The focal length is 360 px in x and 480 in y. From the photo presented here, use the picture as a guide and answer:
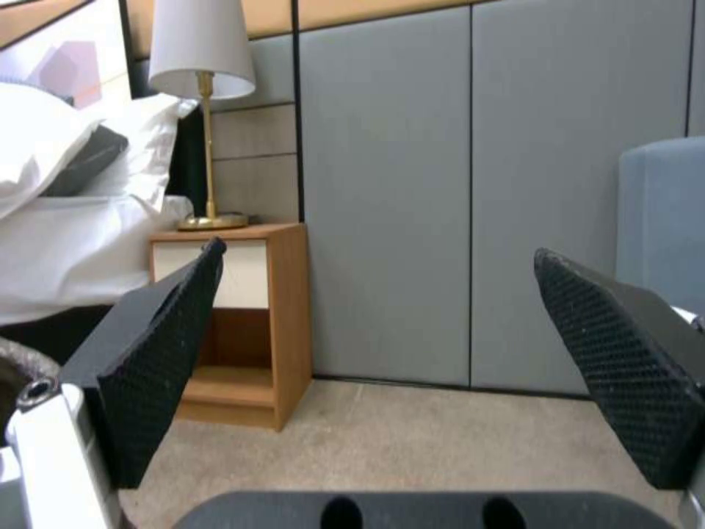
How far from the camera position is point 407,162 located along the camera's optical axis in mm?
1122

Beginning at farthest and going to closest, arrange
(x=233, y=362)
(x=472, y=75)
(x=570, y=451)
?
1. (x=233, y=362)
2. (x=472, y=75)
3. (x=570, y=451)

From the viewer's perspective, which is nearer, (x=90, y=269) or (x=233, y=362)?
(x=90, y=269)

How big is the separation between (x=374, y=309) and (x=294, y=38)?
2.353 feet

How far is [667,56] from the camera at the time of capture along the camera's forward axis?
0.91 m

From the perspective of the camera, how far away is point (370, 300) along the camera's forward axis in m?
1.20

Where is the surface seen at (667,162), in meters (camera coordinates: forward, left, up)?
(0.816, -0.730, 0.181)

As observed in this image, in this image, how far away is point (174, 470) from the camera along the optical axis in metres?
0.85

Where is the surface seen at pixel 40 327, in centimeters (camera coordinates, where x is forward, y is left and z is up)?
(80.1, 70.1, -10.2)

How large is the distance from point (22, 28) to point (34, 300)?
1.14 meters

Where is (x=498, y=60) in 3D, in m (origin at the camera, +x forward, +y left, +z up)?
(1.020, -0.420, 0.444)

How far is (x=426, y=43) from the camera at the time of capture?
106.7 cm

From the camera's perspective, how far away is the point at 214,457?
2.922 ft

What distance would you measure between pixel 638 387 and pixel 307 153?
46.53 inches

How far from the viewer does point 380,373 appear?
4.012 feet

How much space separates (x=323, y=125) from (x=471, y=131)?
0.47 meters

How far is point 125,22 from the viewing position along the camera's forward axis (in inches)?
48.91

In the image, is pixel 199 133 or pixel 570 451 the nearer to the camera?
pixel 570 451

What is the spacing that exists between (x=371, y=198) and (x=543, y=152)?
50.9 cm

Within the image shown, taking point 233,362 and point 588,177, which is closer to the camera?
point 588,177

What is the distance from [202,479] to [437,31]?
1.10m

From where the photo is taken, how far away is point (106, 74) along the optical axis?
1.26m

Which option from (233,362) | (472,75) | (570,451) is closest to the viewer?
(570,451)
